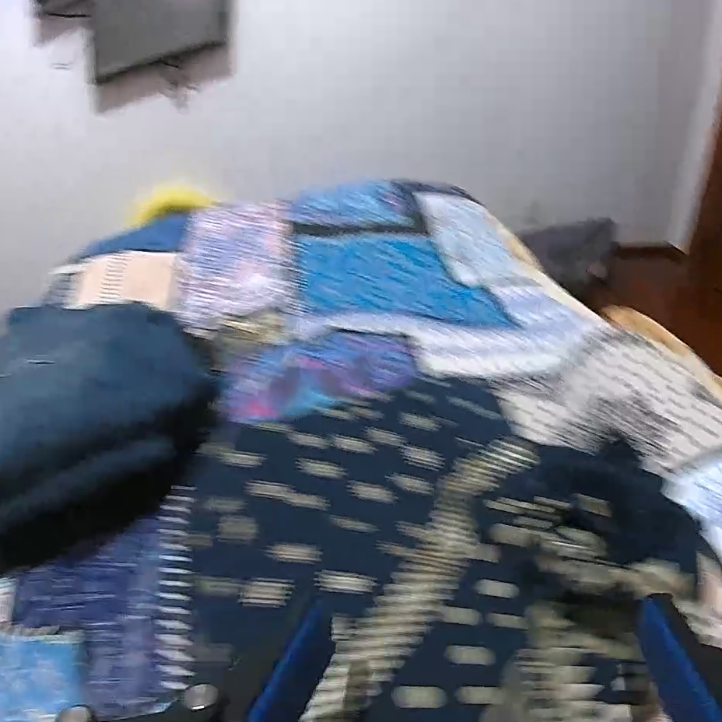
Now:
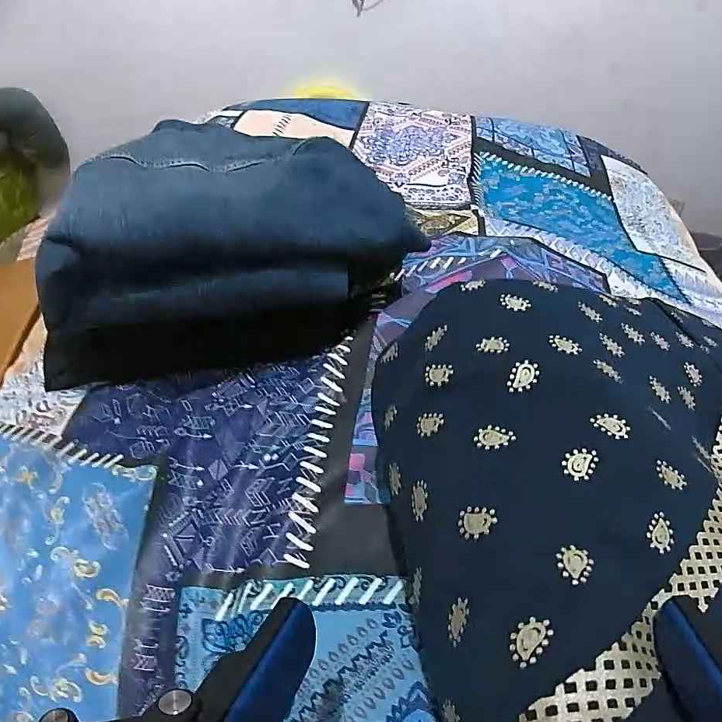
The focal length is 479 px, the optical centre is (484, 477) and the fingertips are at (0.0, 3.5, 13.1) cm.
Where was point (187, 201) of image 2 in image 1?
[30, 412]
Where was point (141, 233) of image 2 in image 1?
[4, 452]
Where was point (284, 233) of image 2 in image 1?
[100, 424]
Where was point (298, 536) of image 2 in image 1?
[172, 666]
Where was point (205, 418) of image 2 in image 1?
[100, 581]
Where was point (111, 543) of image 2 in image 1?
[62, 697]
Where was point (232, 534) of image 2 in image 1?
[133, 673]
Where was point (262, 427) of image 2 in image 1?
[134, 582]
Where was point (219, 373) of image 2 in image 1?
[100, 538]
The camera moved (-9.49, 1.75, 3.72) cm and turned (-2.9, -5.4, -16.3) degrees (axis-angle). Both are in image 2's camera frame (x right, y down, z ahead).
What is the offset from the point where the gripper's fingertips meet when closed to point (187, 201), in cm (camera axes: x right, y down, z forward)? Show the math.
Same point in image 1: (30, 412)
Lens distortion: large, but it mostly cancels out here
Without the rotation = (30, 412) rotated by (2.9, 5.4, 16.3) degrees = (139, 282)
Parallax in y = 282 - 201 = 81 px
Pixels from centre = 282 - 477 = -195 px
Depth = (focal length * move down - pixels from centre * move ahead) / parallax = (479 * 1.75 - (-195) * 3.72) / 81 = (838.25 - (-725.4)) / 81 = 1563.65 / 81 = 19.3 cm
Right of the camera ~ -16.4 cm
Down from the camera ~ -15.2 cm
From the fingertips = (right, down, depth) - fingertips = (-16.4, -15.2, 19.3) - (0.0, 3.5, 13.1) = (-16.4, -18.7, 6.2) cm
Between the fingers? no
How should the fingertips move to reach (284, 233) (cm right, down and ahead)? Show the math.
Same point in image 1: (100, 424)
Lens distortion: too large to triangulate
Depth by eye ~ 20.5 cm
Right of the camera ~ -10.2 cm
Down from the camera ~ -12.4 cm
From the fingertips = (right, down, depth) - fingertips = (-10.2, -12.4, 20.5) - (0.0, 3.5, 13.1) = (-10.2, -15.9, 7.4) cm
Between the fingers? no
